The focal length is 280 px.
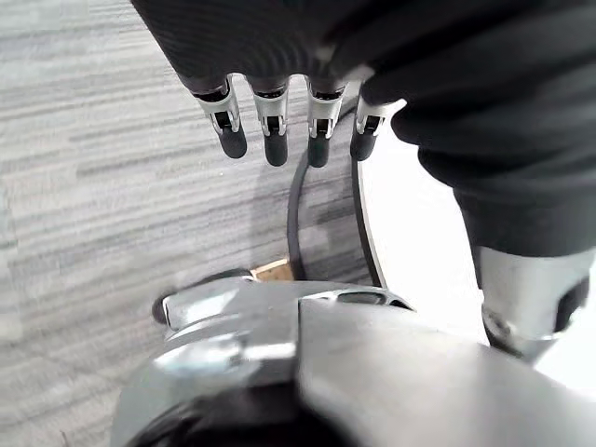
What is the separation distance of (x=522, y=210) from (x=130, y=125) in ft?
2.261

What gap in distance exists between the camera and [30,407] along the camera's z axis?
464mm

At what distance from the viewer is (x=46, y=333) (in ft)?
1.593

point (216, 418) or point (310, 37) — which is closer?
point (310, 37)

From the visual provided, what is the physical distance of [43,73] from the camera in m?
0.550

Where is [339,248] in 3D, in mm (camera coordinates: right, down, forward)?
(76, 38, 645)

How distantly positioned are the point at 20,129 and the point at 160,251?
0.346 metres

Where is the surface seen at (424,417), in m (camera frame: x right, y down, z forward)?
(0.032, 0.050, 0.076)

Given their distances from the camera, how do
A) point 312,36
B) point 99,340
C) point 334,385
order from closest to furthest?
point 312,36 < point 334,385 < point 99,340

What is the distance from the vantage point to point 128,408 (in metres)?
0.117

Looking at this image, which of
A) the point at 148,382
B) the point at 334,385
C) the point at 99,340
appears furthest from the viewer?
the point at 99,340

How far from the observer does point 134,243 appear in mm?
541

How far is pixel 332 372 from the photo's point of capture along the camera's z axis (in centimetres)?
9.2

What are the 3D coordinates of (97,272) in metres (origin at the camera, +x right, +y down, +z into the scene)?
(-0.384, 0.075, 0.518)

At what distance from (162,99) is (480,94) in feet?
2.287

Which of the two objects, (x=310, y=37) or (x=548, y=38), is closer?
(x=548, y=38)

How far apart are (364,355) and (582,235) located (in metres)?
0.068

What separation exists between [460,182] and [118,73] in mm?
745

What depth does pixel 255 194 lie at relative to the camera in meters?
0.616

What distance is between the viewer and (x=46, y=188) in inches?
20.47

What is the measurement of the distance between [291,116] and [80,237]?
50.1 cm

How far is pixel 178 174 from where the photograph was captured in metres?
0.583

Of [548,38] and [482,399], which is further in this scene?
[482,399]
